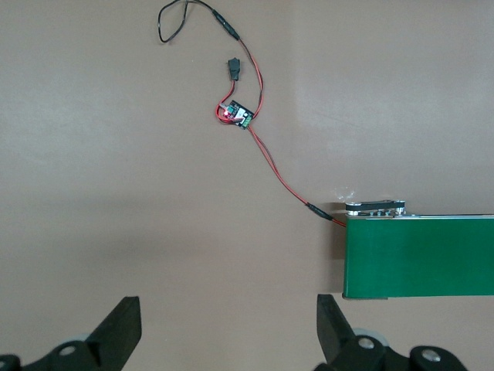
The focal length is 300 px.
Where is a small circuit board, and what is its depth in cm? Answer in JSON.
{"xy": [235, 111], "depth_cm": 55.8}
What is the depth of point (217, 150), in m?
0.575
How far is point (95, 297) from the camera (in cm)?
60.0
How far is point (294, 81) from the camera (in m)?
0.564
